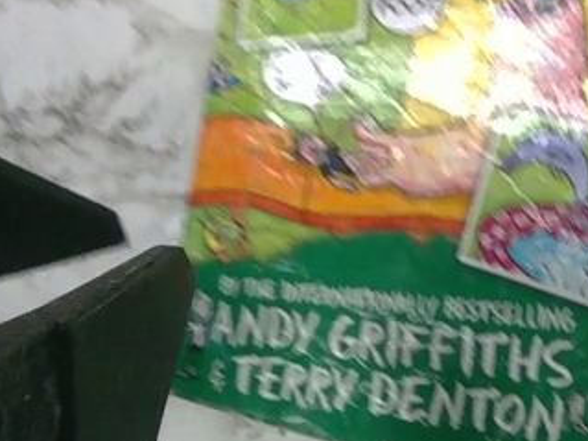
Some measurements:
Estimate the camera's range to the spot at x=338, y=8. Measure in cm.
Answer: 20.6
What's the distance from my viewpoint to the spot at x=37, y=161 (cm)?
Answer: 49.8
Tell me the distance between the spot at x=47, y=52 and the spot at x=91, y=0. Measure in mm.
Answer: 42
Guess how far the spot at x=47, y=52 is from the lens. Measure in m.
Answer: 0.500
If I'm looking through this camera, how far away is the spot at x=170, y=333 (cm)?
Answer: 14.9
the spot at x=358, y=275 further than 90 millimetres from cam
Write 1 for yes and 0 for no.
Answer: 1
